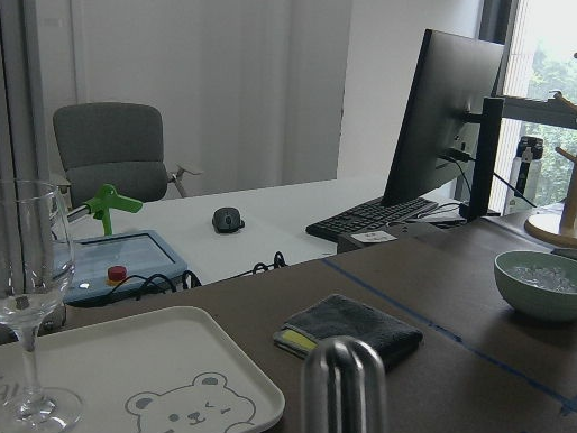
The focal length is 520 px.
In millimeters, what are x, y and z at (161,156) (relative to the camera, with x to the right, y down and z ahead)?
(-566, -268, 2355)

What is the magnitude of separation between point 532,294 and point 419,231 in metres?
0.442

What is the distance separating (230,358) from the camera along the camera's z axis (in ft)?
1.760

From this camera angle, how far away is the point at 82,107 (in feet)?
7.048

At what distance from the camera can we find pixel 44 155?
50.6 centimetres

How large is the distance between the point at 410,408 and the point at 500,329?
211 mm

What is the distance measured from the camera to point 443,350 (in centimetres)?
57.1

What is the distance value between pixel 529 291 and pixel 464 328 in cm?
9.0

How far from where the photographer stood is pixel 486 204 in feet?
3.649

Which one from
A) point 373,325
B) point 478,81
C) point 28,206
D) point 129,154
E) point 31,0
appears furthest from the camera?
point 129,154

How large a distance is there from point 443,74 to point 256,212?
587mm

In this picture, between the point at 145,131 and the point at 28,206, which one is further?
the point at 145,131

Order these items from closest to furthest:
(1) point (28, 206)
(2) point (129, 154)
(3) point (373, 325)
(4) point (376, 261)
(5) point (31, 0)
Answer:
(1) point (28, 206), (5) point (31, 0), (3) point (373, 325), (4) point (376, 261), (2) point (129, 154)

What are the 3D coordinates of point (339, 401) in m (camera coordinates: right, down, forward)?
(0.012, 0.042, 0.117)

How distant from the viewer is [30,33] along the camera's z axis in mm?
464

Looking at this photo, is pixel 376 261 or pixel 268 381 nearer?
pixel 268 381

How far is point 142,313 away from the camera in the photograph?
0.616m

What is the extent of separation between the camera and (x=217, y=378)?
50.3cm

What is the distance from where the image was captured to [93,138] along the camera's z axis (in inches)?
85.82

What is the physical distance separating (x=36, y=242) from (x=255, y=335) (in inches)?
10.85

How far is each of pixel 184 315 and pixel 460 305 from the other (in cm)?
35.3

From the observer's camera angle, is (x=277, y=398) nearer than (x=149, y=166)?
Yes

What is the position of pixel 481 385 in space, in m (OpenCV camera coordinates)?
(0.192, 0.169, 0.513)
